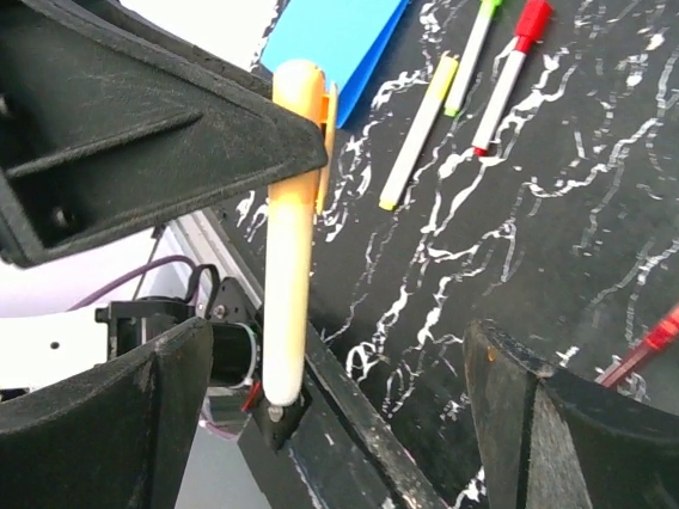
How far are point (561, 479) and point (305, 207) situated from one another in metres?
0.11

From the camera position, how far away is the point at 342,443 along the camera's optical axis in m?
0.42

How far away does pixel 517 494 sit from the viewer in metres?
0.10

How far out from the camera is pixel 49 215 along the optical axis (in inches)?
5.45

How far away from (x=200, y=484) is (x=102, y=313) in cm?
25.3

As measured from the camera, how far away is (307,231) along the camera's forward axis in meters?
0.16

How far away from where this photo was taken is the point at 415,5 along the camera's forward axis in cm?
43.4

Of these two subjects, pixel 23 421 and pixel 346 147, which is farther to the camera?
pixel 346 147

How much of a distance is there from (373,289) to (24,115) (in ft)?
1.01

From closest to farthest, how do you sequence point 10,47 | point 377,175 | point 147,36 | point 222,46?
point 10,47 < point 147,36 < point 377,175 < point 222,46

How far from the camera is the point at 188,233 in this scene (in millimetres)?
693

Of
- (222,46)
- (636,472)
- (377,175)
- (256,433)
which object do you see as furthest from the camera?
(222,46)

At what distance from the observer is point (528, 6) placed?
33.5cm

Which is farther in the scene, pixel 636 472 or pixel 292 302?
pixel 292 302

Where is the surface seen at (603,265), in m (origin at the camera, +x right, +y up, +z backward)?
(0.149, -0.006, -0.286)

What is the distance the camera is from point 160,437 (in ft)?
0.36

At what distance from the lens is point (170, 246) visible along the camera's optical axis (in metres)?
0.73

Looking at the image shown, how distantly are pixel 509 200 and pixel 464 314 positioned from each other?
82 mm

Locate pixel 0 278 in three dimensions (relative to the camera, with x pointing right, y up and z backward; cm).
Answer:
(-42.7, -3.1, -66.8)

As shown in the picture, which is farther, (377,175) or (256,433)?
(256,433)

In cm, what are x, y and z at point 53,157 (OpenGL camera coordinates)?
(-7.3, 2.5, -13.6)

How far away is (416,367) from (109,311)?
0.25 m

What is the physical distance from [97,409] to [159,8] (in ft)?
2.03
